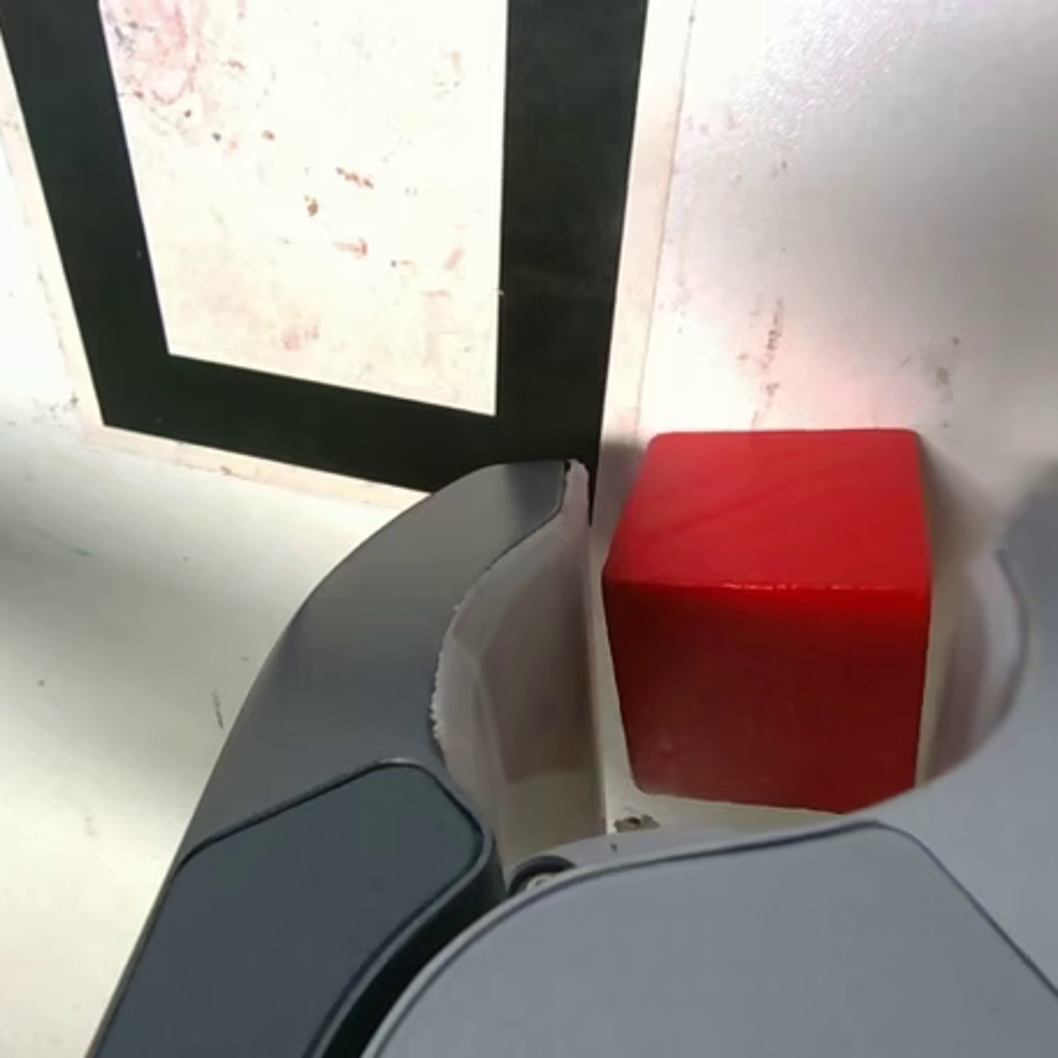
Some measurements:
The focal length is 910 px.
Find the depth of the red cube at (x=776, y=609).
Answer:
Somewhere near 11.0 centimeters.
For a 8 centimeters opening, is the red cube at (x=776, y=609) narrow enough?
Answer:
yep
